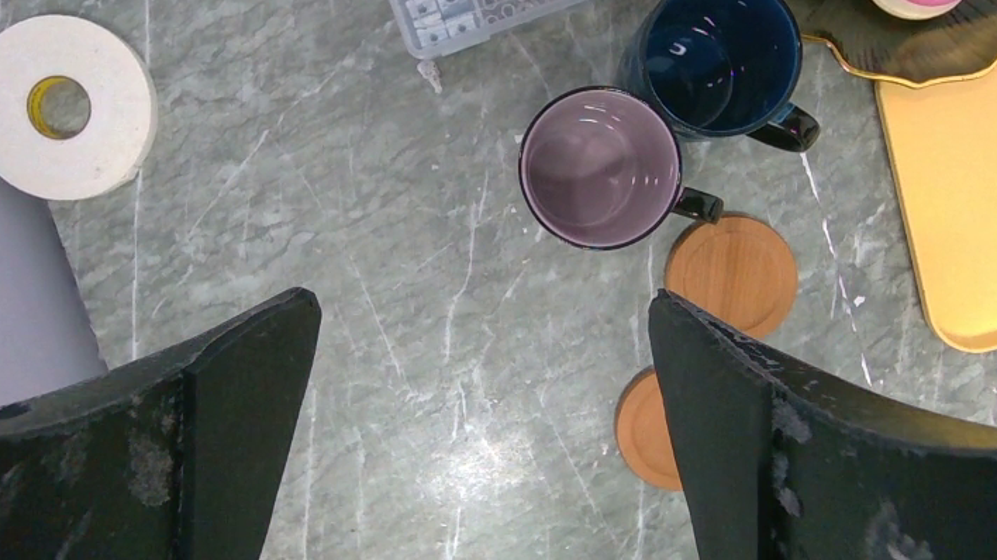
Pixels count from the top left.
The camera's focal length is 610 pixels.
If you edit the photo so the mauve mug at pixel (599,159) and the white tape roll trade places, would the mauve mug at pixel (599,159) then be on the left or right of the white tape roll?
left
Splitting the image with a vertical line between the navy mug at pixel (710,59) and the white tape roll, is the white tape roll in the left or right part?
left
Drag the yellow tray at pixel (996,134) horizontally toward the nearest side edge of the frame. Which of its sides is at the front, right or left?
right
